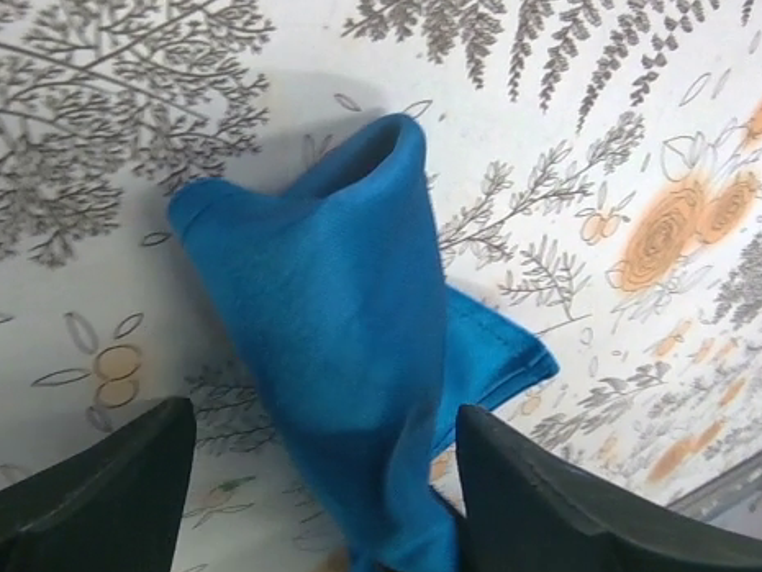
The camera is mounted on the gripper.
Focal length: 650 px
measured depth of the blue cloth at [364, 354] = 13 cm.
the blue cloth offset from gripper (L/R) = Right by 1 cm.
